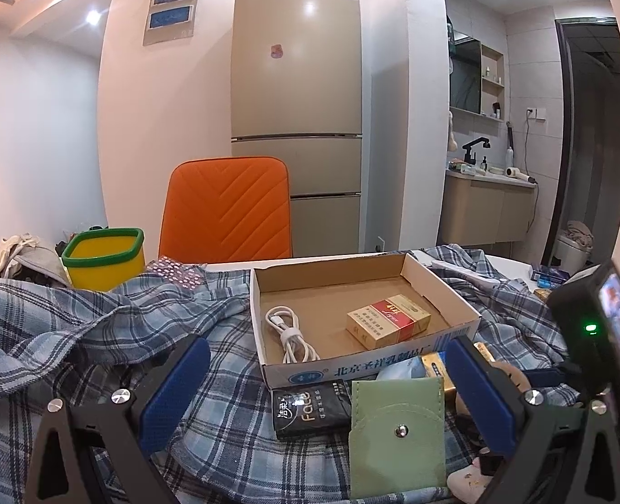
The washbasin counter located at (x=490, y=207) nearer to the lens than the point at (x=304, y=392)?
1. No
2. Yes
1. No
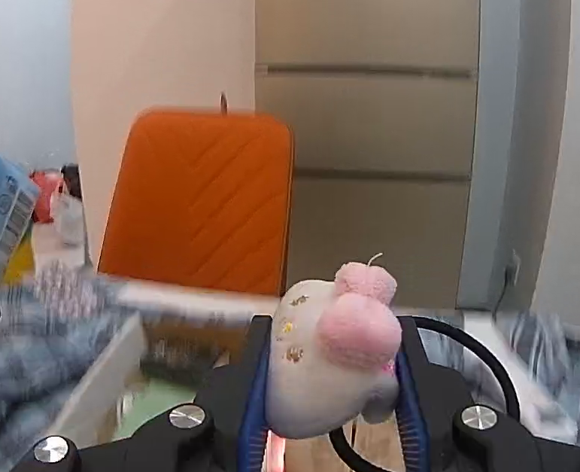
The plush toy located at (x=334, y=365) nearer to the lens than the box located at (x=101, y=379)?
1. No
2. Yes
2. Yes
